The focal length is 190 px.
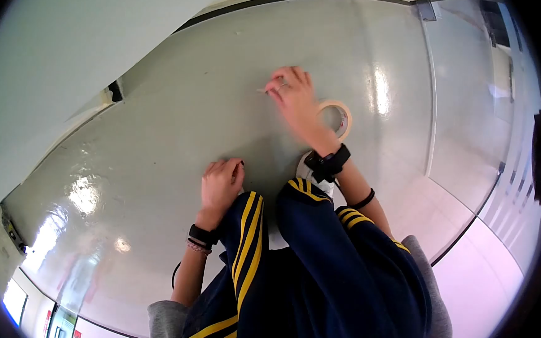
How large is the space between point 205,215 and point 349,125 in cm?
35.7

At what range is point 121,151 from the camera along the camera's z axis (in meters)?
0.35

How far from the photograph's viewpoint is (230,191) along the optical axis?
0.36 m

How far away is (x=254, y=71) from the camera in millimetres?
330

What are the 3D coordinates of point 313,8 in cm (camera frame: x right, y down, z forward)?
(10.1, -33.8, 29.1)

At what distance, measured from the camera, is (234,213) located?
33.7 cm

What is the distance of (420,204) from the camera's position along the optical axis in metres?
0.62

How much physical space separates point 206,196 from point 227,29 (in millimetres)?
327

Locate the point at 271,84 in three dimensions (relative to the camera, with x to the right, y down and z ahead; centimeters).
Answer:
(0.4, -15.0, 31.7)

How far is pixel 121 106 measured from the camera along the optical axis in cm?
29.7

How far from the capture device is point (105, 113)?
0.29 metres

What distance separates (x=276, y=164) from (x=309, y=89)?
0.18m

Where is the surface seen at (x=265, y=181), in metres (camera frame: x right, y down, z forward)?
(-0.012, 0.029, 0.442)

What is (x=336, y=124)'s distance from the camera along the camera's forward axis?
413 millimetres

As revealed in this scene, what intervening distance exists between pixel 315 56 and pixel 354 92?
0.426ft

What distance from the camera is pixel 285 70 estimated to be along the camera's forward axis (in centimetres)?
29.1
